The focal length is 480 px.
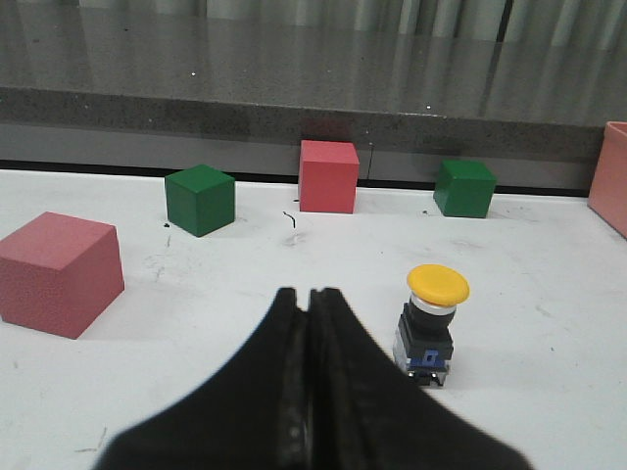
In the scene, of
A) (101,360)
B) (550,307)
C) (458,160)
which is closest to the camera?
(101,360)

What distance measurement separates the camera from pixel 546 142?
0.57 metres

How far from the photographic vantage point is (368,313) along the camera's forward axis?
38.3 cm

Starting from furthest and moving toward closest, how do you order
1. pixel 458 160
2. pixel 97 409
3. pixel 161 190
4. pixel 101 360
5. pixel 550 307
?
pixel 458 160 > pixel 161 190 > pixel 550 307 > pixel 101 360 > pixel 97 409

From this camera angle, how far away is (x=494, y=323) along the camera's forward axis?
0.39 m

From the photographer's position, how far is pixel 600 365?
0.35m

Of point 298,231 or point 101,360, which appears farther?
point 298,231

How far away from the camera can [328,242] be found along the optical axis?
471 mm

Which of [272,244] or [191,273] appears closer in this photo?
[191,273]

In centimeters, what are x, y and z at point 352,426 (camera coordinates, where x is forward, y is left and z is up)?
(6.7, -0.5, -3.0)

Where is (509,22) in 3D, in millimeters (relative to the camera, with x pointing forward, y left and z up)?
(1133, -458, 447)

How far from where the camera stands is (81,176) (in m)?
0.55

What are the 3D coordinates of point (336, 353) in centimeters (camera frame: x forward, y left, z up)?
(8.7, -0.4, -2.5)

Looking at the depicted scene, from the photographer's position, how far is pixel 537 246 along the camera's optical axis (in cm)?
49.7

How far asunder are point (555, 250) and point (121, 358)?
41.5 cm

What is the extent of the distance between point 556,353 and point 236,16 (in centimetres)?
99.4

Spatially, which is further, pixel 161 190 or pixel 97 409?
pixel 161 190

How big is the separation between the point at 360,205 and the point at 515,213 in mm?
181

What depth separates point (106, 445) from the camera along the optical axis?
10.51 inches

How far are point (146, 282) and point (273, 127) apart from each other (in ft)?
0.78

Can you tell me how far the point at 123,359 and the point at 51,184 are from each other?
0.961 ft

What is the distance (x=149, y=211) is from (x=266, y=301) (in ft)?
0.61

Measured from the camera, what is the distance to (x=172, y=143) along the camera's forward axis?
0.56 m
